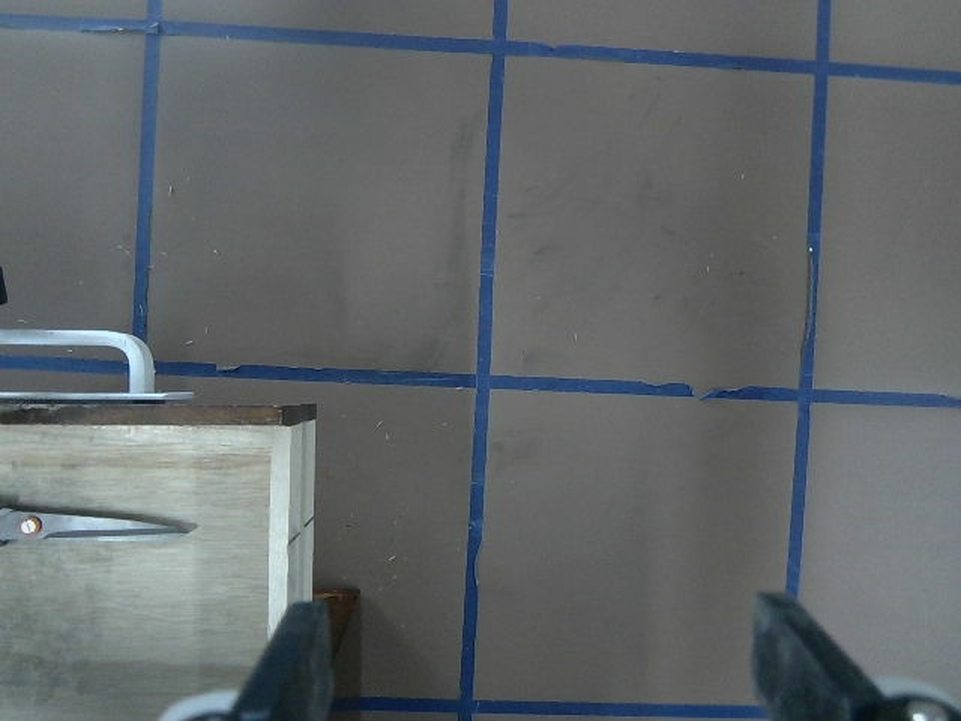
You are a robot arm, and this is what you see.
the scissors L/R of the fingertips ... left
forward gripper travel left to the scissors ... 7.4 inches
